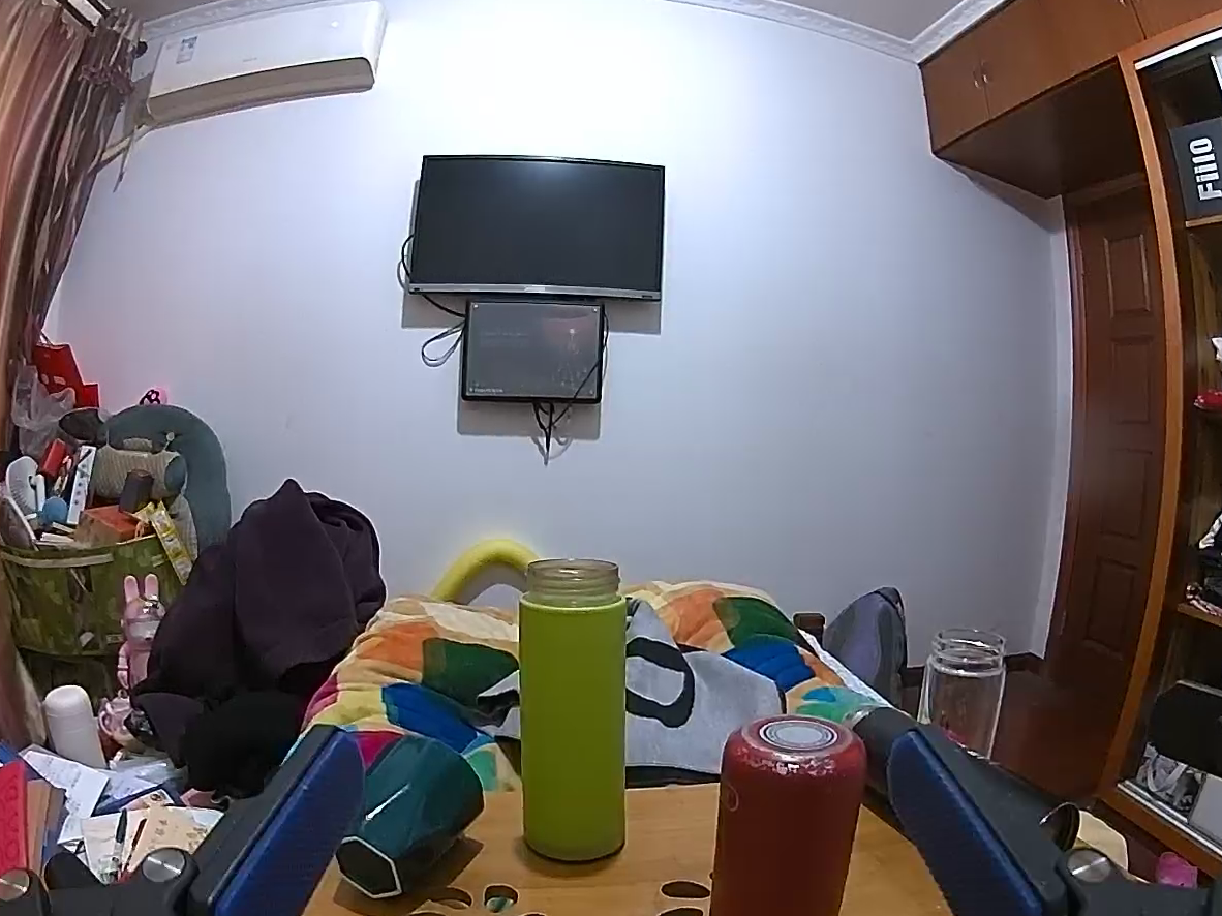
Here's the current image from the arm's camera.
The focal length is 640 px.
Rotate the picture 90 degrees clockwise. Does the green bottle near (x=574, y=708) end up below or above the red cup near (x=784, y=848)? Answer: Above.
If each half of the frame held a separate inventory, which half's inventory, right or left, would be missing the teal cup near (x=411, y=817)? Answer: Right.
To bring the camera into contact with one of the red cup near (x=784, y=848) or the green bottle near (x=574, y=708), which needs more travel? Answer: The green bottle.
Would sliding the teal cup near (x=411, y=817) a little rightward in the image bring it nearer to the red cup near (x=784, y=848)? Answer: Yes.
